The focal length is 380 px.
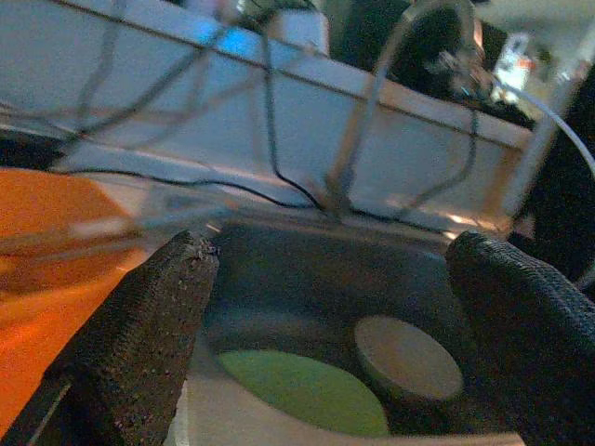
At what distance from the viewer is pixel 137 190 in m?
0.511

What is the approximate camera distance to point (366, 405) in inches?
19.04

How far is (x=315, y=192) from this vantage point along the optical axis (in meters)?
0.641

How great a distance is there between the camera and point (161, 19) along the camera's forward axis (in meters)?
0.472

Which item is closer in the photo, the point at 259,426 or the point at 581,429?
the point at 581,429

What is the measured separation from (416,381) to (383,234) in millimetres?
236

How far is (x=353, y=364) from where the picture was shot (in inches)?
21.99

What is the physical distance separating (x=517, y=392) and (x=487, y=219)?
802 mm

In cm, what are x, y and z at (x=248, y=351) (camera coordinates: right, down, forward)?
(-6.9, 17.6, 51.6)

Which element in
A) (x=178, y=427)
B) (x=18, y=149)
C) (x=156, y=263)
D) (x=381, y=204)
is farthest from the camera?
(x=381, y=204)

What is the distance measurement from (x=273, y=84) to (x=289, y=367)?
0.400 m

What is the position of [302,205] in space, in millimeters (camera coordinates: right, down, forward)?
(5, -29, 640)

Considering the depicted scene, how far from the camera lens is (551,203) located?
0.592 metres

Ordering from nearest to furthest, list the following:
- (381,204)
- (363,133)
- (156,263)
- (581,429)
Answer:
1. (581,429)
2. (156,263)
3. (363,133)
4. (381,204)

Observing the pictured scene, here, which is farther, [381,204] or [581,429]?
[381,204]

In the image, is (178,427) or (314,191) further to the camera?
(314,191)

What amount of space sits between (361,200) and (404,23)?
0.294 meters

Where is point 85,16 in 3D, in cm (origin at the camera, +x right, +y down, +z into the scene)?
(-25.9, -25.1, 45.5)

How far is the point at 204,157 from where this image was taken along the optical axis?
0.583 m

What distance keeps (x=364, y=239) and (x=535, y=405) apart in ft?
1.801

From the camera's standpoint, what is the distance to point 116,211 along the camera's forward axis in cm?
29.3

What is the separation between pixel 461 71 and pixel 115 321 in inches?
16.43

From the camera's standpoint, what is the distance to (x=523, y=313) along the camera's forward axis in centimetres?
7.1
